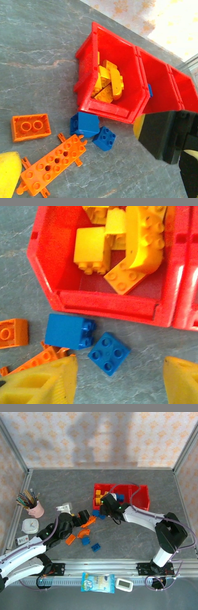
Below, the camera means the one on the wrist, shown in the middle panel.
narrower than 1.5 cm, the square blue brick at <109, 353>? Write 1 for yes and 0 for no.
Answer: 0
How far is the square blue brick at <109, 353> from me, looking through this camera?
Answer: 16.0 cm.
